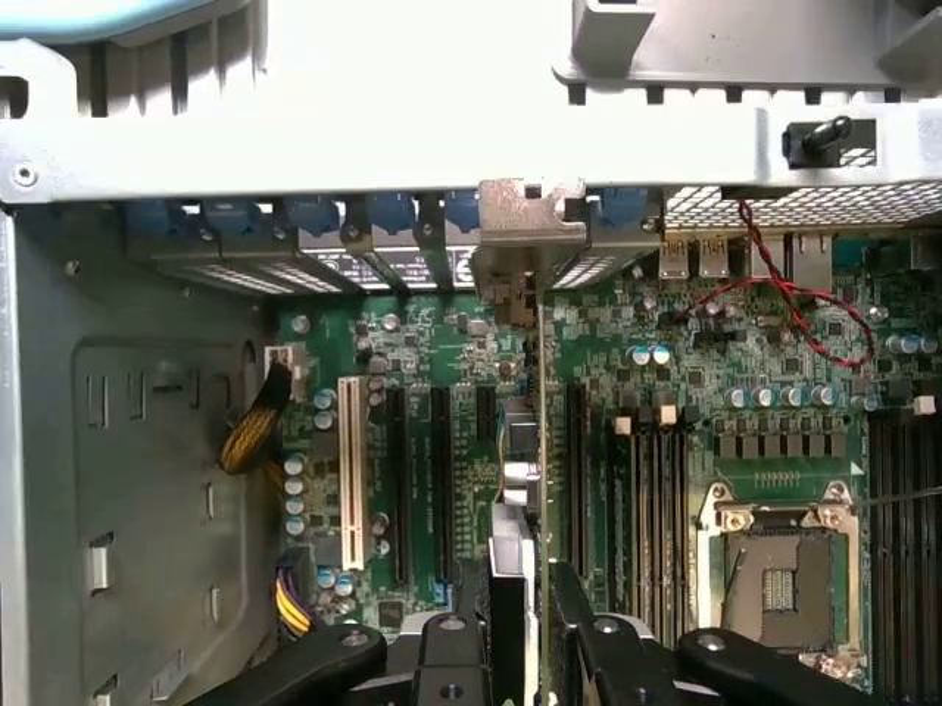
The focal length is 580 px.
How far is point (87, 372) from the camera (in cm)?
14.4
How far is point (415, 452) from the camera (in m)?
0.270
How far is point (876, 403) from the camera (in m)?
0.263
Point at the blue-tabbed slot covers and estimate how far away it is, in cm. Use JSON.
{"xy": [392, 215], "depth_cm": 14.9}
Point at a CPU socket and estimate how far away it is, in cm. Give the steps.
Position in the image: (780, 575)
Opposite edges: (698, 568), (858, 568)
Size in pixels = 858 − 698 = 160 px
Physical size ≈ 7.6 cm
Depth = focal length × physical size / size in pixels = 580 × 7.6 / 160 = 27.6 cm
